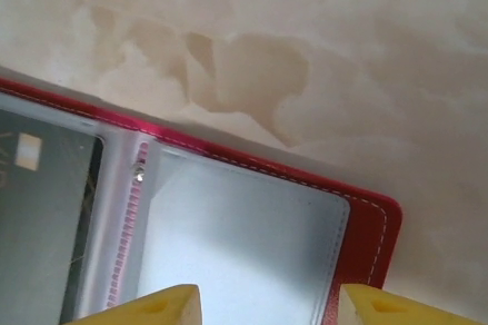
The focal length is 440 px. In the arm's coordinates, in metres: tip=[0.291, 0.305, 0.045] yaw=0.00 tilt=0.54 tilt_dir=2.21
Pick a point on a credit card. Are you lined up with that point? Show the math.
Credit card: at (20, 216)
Where the gripper would land: (304, 265)
Error right in the picture ~ -0.093 m
Error up in the picture ~ 0.010 m
Picture right, in the arm's axes = (cos(yaw), sin(yaw)) = (cos(0.00), sin(0.00)) = (1.000, 0.000)
Picture up, in the arm's axes = (-sin(yaw), cos(yaw)) = (0.000, 1.000)
Move = error right * picture right + error up * picture up = -0.093 * (1.000, 0.000) + 0.010 * (0.000, 1.000) = (-0.093, 0.010) m
Target = tip + move = (0.291, 0.305) + (-0.093, 0.010) = (0.198, 0.315) m
Length of the move = sqrt((-0.093)**2 + 0.010**2) = 0.094 m
Lined up (within 0.02 m)? 0.094 >= 0.02, so no
